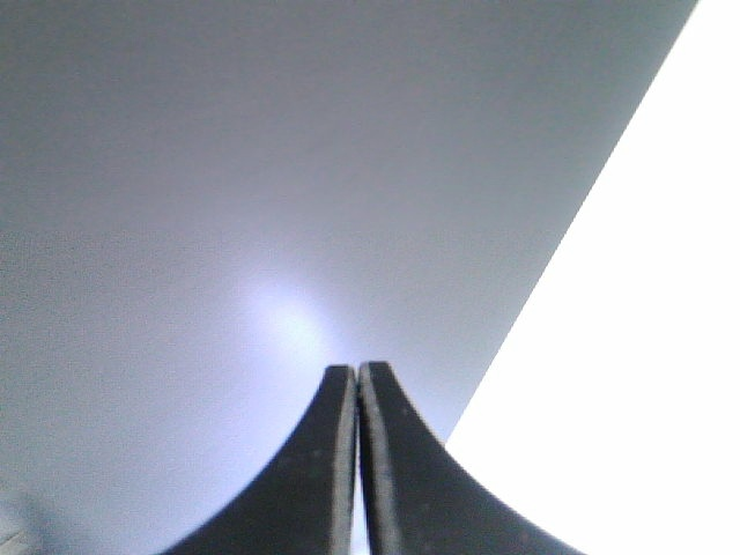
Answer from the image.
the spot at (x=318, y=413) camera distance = 94 mm
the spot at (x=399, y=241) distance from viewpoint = 406 mm
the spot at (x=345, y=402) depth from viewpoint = 97 mm
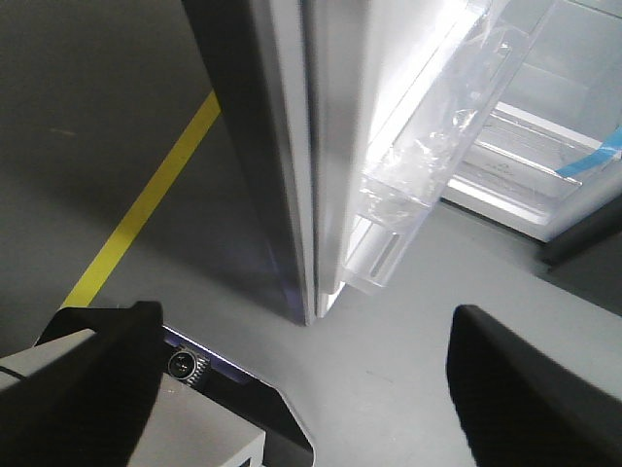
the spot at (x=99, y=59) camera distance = 1371 mm
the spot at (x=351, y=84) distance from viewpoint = 201 mm
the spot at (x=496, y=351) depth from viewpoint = 95 mm
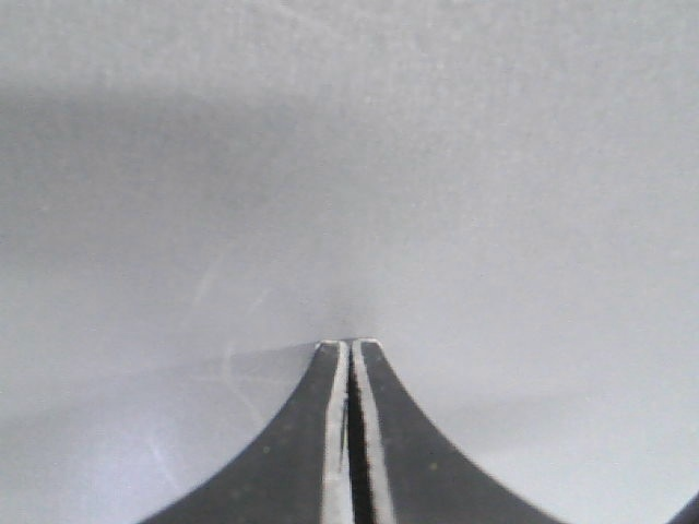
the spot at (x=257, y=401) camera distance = 127 mm
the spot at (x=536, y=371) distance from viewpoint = 139 mm
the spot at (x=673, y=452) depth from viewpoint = 178 mm
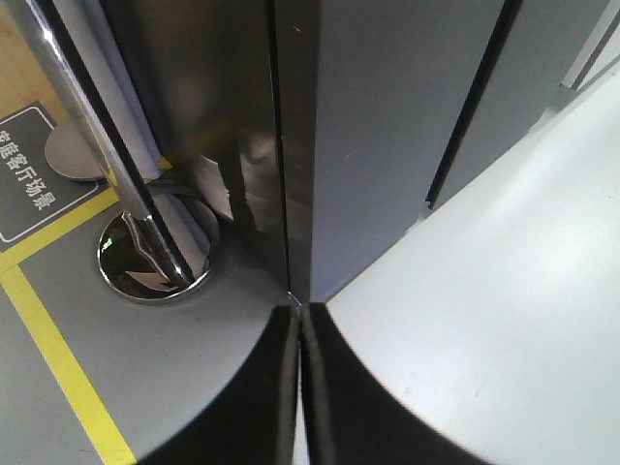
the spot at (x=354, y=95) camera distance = 607 mm
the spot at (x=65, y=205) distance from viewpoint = 1344 mm
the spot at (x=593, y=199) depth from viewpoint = 1279 mm
